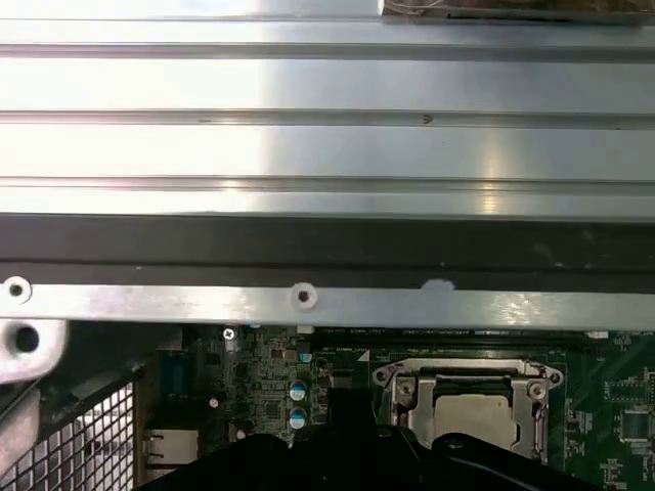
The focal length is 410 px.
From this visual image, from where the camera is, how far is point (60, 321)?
7.3 centimetres

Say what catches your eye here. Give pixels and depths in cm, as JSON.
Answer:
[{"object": "cpu cover", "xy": [407, 407], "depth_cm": 21.4}]

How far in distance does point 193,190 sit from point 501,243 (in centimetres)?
20.5

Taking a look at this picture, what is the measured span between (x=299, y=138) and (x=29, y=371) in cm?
19.4

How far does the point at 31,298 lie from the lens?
0.071 meters

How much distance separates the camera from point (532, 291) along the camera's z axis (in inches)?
2.73

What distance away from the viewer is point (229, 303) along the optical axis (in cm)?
7.0

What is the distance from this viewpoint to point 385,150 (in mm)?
241

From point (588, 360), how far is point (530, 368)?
0.033 meters

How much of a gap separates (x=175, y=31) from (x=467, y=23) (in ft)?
0.570

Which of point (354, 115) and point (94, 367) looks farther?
point (354, 115)

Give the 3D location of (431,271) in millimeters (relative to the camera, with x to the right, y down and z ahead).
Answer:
(18, 4, 69)

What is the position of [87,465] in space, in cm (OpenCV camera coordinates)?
(-8.9, 8.1, 15.0)

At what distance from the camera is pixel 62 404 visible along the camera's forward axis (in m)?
0.105

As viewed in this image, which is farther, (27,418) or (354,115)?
(354,115)

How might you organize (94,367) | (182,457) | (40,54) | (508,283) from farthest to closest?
(40,54) → (182,457) → (94,367) → (508,283)

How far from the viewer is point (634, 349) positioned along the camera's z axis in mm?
217

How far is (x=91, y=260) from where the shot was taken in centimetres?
7.0
